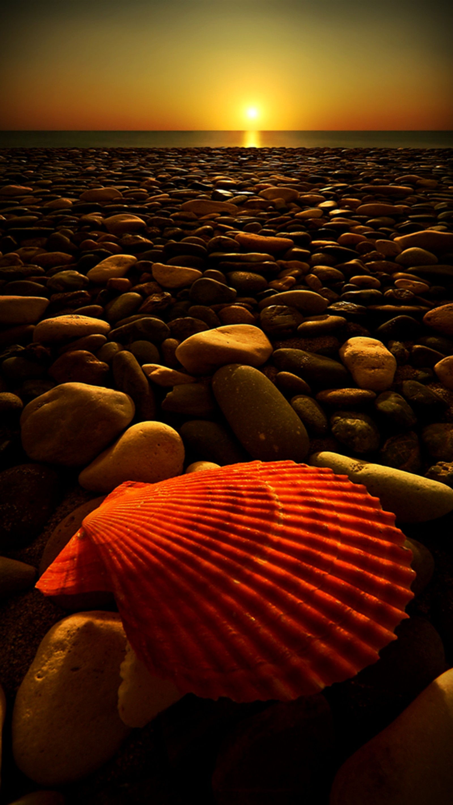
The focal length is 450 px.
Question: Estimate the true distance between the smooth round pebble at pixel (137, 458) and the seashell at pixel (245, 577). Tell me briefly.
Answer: It comes to 5.1 centimeters.

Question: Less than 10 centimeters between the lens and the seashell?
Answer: yes

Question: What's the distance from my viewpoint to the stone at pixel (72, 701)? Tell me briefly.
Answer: Depth: 8.6 centimeters.

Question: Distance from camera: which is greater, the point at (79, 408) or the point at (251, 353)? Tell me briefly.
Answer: Probably the point at (251, 353).

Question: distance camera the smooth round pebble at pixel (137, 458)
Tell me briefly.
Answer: I'd estimate 12.4 centimeters.

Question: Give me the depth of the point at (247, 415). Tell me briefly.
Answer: It's roughly 13.7 centimeters from the lens.

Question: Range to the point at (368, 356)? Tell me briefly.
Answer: 15.8 centimeters or so.

